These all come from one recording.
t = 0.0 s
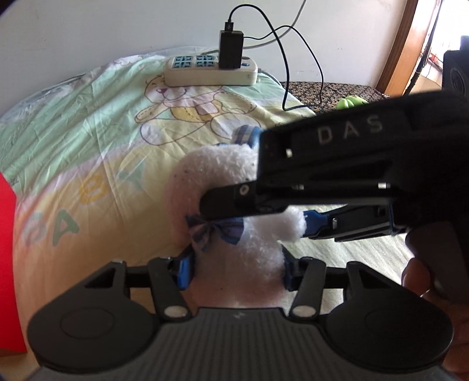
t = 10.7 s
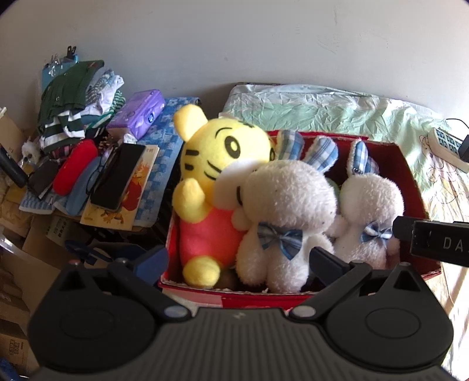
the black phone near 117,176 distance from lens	0.417 meters
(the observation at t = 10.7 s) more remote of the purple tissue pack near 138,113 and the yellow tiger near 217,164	the purple tissue pack
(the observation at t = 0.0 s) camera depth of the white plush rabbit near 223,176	0.129 meters
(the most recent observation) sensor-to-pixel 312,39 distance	0.456 meters
